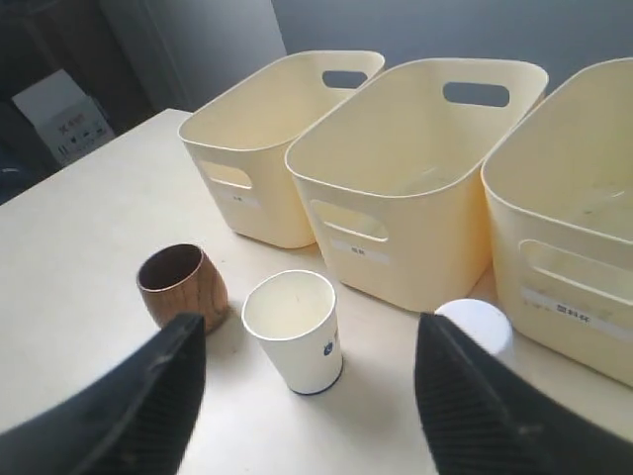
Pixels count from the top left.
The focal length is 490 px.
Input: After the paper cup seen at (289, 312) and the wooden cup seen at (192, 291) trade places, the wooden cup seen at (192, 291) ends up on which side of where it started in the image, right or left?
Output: right
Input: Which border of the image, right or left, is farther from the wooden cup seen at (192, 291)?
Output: right
